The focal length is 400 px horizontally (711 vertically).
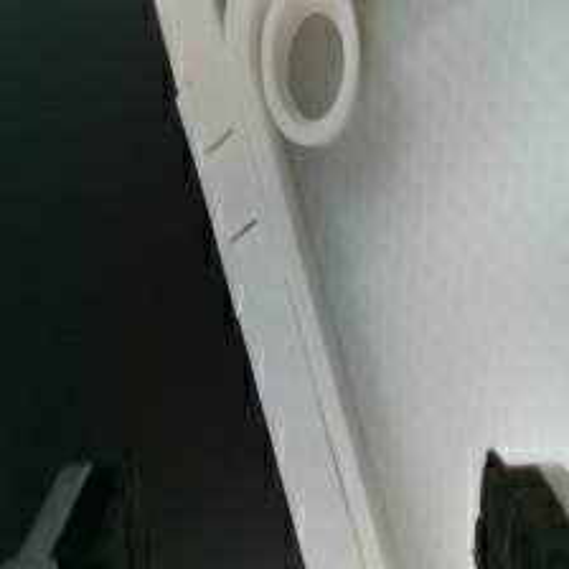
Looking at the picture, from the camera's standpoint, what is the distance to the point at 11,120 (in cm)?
19.4

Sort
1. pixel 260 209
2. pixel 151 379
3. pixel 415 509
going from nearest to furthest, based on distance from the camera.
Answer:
pixel 260 209 → pixel 415 509 → pixel 151 379

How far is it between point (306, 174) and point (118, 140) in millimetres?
87

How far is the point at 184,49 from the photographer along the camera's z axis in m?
0.146

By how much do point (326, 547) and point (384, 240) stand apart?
7.1 centimetres

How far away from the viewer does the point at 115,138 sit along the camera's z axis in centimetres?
18.2

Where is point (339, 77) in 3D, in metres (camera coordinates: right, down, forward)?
(0.020, -0.045, 0.158)

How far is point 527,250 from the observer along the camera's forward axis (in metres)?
0.150

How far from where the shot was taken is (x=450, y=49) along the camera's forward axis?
149 mm

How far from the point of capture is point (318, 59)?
158mm

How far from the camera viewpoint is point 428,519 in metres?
0.167

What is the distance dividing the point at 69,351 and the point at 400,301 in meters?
0.158

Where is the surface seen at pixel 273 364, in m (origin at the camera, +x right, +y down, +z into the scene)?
(-0.006, 0.018, 0.149)

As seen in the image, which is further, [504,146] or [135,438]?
[135,438]

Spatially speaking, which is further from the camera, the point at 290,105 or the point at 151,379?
the point at 151,379

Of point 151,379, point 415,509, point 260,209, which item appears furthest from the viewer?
point 151,379

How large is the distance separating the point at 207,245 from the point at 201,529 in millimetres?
78

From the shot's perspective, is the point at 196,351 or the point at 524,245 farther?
the point at 196,351

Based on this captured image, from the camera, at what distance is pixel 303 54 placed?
0.522 feet

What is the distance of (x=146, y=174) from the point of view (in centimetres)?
18.1

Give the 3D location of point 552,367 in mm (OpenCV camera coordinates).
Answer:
(99, 18, 151)

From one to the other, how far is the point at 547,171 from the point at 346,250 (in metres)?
0.074

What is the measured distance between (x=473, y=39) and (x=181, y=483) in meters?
0.165
